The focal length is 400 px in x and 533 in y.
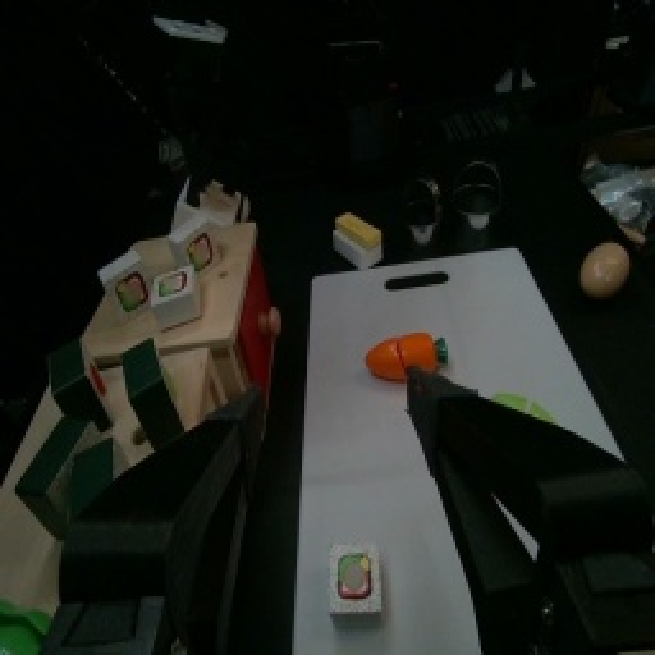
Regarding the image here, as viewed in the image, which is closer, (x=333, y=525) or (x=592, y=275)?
(x=333, y=525)

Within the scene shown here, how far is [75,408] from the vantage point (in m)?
0.194

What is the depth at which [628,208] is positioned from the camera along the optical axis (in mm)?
697

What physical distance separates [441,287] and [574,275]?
13.7 centimetres

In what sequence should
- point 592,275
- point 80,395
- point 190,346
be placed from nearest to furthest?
point 80,395
point 190,346
point 592,275

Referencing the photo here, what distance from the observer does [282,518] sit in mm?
294

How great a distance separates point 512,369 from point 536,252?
15.2 cm

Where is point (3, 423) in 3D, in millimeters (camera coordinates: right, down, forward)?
(-299, 64, 365)

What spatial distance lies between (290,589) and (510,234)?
38.1 cm

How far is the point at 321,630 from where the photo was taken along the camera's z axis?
24.3cm

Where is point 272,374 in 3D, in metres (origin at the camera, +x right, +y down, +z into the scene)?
(-0.054, 0.032, 0.382)

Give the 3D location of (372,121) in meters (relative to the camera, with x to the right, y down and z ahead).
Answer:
(0.063, -0.228, 0.582)

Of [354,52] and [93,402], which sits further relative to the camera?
[354,52]

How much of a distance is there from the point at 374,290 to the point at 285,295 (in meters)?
0.102

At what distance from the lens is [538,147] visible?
23.18 inches

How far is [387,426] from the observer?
0.328m

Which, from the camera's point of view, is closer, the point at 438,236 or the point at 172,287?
the point at 172,287

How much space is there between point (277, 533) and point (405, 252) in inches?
11.41

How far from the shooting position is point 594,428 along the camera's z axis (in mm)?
303

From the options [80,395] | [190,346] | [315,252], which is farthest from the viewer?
[315,252]

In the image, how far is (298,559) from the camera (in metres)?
0.273

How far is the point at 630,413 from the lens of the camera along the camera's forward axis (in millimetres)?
310

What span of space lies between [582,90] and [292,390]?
0.692m
